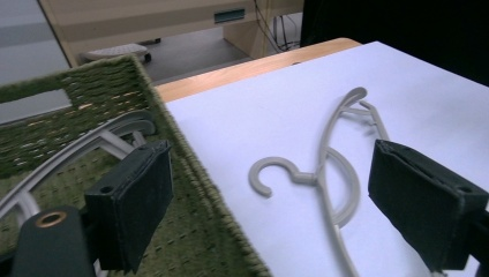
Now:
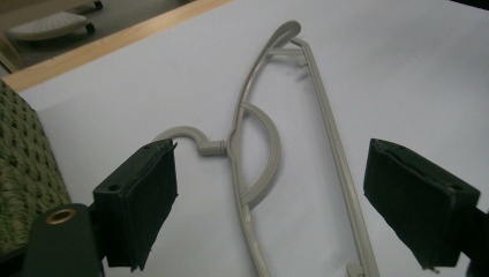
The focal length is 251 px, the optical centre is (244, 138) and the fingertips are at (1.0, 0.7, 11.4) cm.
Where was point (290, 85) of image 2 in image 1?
[358, 138]
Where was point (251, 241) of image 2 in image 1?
[343, 252]
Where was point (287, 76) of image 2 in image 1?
[356, 130]
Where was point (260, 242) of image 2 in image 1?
[348, 254]
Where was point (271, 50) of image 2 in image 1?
[343, 108]
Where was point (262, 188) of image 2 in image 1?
[348, 214]
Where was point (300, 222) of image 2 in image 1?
[379, 245]
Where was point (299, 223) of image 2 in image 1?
[378, 246]
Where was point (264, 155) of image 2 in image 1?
[344, 188]
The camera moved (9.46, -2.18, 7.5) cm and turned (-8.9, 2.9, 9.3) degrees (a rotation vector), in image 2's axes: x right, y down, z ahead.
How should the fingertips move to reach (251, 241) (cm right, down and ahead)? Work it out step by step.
Same point in image 1: (343, 252)
Lens distortion: small
Corrected for the turn = (343, 252) rotated by (8.9, -2.9, -9.3) degrees = (337, 191)
Shift in x = 337 − 251 = 86 px
Pixels from centre = 337 − 244 = 93 px
Depth = (focal length × move right − pixels from centre × move ahead) / shift = (251 × 9.46 − 93 × 7.5) / 86 = (2374.46 − 697.5) / 86 = 1676.96 / 86 = 19.5 cm
Right of the camera = (x − centre x) × depth / focal length = (251 − 244) × 19.5 / 251 = 0.5 cm
Down from the camera = (y − centre y) × depth / focal length = (241 − 138) × 19.5 / 251 = 8.0 cm
From the fingertips = (right, down, depth) − fingertips = (0.5, 8.0, 19.5) − (1.0, 0.7, 11.4) = (-0.5, 7.3, 8.1) cm
If I closed now, would that point be between the fingertips? no
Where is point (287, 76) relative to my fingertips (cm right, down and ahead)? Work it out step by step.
Same point in image 1: (356, 130)
Lens distortion: small
Corrected for the turn = (356, 130) rotated by (8.9, -2.9, -9.3) degrees = (338, 74)
Shift in x = 338 − 287 = 51 px
Pixels from centre = 338 − 244 = 94 px
Depth = (focal length × move right − pixels from centre × move ahead) / shift = (251 × 9.46 − 94 × 7.5) / 51 = (2374.46 − 705) / 51 = 1669.46 / 51 = 32.7 cm
Right of the camera = (x − centre x) × depth / focal length = (287 − 244) × 32.7 / 251 = 5.6 cm
Down from the camera = (y − centre y) × depth / focal length = (76 − 138) × 32.7 / 251 = -8.1 cm
From the fingertips = (right, down, depth) − fingertips = (5.6, -8.1, 32.7) − (1.0, 0.7, 11.4) = (4.6, -8.8, 21.3) cm
If I closed now, would that point be between the fingertips? no
